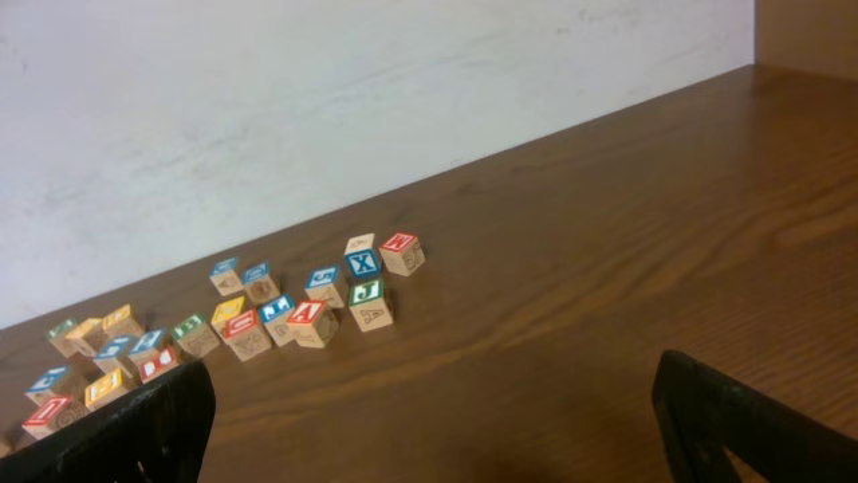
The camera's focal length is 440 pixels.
Input: Relative to my fingertips, how far to the side is the cube at [195, 337]?
Output: left 0.220m
Input: the depth at the cube at [195, 337]?
Output: about 0.411m
Input: In this wrist-cam shot, is the block at [314, 326] right of the fingers? (yes/no)
Output: no
Input: Please estimate how far the block at [314, 326] lies ahead of the gripper tips along its pointing axis.
Output: about 0.234m
